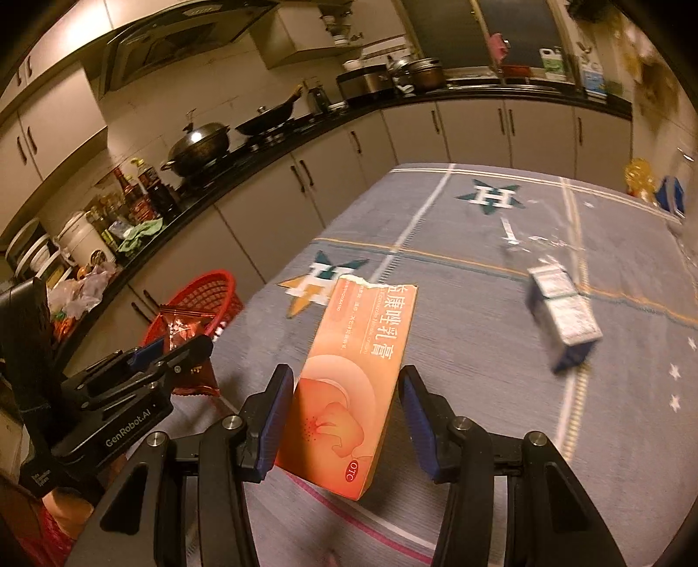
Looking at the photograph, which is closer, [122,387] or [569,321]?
[122,387]

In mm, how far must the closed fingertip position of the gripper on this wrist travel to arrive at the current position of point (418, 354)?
93

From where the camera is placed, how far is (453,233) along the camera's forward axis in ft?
0.951

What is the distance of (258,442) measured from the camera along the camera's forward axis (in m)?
0.070

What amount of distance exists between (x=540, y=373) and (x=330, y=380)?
155 mm

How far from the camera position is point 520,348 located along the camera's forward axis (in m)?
0.172

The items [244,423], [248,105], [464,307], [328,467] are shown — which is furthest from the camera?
[248,105]

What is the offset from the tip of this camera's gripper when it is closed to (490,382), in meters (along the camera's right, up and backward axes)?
(0.103, -0.021, -0.036)

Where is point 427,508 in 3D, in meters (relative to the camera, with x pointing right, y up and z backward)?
(0.051, -0.127, -0.122)

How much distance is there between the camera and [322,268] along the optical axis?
1.056ft

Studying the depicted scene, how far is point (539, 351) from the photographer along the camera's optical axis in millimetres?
163

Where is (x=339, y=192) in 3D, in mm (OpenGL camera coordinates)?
(-24, 528, -1219)

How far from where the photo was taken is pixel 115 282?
0.579 meters

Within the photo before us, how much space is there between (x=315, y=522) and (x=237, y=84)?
1792mm

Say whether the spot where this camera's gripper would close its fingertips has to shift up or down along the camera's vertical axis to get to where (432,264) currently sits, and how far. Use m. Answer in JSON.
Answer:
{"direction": "up", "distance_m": 0.076}

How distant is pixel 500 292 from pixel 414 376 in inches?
6.27

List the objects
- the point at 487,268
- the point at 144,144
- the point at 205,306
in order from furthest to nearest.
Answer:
the point at 144,144 → the point at 205,306 → the point at 487,268

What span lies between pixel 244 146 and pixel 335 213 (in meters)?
0.619

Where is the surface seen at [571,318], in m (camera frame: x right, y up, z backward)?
(0.156, -0.012, -0.134)

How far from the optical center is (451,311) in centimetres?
22.0

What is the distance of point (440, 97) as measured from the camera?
102.8 centimetres

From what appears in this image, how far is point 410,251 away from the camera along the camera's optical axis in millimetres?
291

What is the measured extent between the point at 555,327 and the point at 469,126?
139.6cm

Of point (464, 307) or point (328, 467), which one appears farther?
point (464, 307)

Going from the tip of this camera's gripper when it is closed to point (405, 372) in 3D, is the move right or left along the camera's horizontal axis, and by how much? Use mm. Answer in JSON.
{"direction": "right", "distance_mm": 26}

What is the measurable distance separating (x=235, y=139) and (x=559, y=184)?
4.920 ft

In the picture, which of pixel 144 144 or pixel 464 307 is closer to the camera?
pixel 464 307
